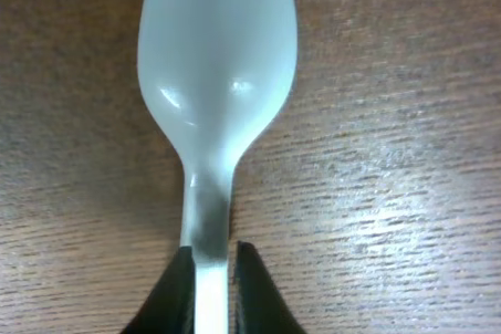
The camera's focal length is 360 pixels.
<question>What three-part shift, in the hand's frame, reaches the white spoon?</question>
<answer>Right by 0.3 cm, then up by 5.6 cm, then forward by 0.8 cm.</answer>
